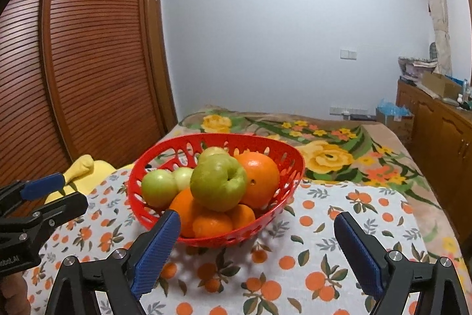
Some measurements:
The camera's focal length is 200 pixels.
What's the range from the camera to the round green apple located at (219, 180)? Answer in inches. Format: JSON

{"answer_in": 7.5}

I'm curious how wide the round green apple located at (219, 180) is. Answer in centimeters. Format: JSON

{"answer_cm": 5.6}

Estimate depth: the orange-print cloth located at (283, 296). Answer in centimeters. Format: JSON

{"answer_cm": 18.9}

